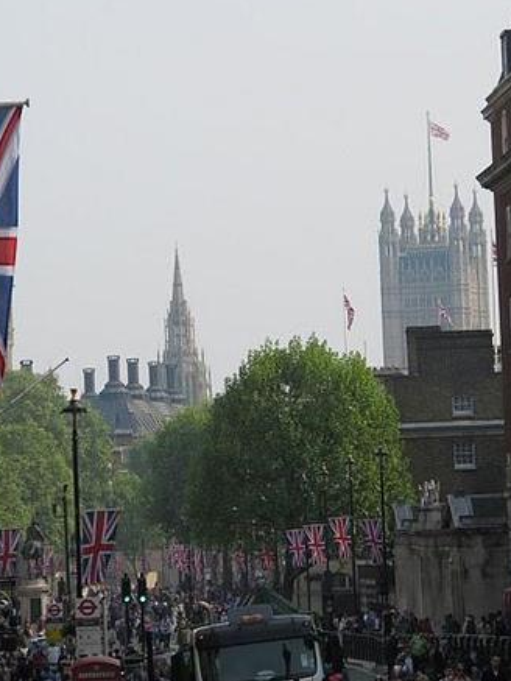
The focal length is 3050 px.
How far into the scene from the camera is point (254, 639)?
4620cm

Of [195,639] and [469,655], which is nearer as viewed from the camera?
[195,639]

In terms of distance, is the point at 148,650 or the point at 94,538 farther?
the point at 94,538

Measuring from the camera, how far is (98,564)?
65.6 m

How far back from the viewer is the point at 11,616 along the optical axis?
78.0m

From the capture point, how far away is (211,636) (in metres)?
46.1

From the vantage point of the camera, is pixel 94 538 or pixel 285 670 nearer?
pixel 285 670

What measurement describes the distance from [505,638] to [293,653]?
22492mm

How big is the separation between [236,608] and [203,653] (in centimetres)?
250

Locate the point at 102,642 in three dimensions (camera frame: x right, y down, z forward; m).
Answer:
(-2.94, 5.80, 58.40)

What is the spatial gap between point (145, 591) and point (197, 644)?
34.3 feet

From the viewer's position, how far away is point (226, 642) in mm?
46068

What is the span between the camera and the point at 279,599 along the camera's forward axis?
56.2m

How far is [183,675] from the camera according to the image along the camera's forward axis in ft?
150

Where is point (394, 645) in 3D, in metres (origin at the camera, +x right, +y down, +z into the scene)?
(3.43, 7.51, 74.91)

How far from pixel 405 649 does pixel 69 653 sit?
837 centimetres

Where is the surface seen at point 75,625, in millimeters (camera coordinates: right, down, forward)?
(-3585, 5680, 60675)

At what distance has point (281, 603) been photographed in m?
56.2

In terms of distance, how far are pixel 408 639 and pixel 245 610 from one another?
31.5 metres

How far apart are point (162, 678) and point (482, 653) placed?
9.36 m

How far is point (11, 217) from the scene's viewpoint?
26.5m
